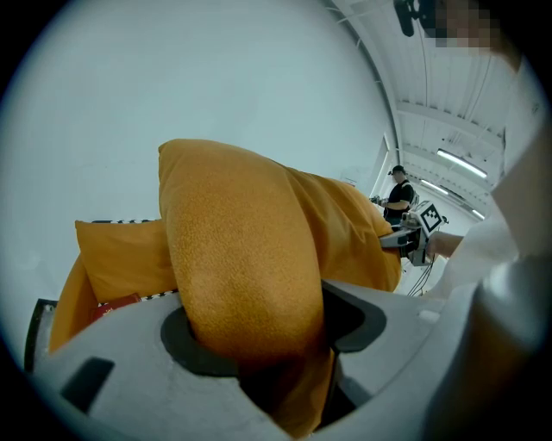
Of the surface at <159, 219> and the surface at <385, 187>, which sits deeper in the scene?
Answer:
the surface at <385, 187>
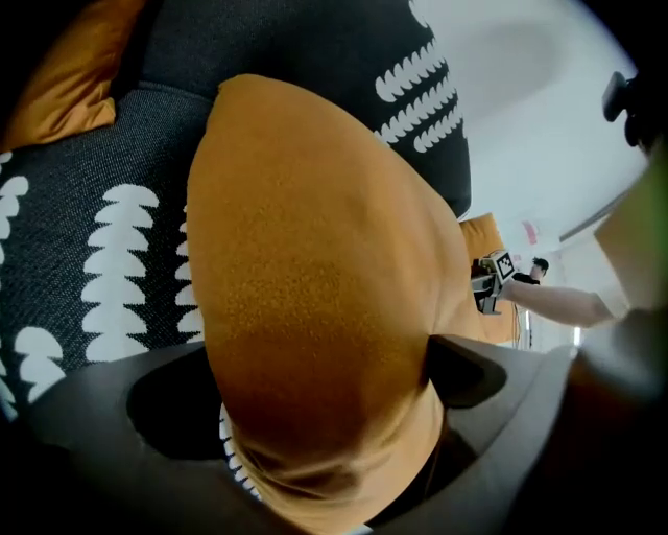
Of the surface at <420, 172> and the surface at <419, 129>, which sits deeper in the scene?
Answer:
the surface at <420, 172>
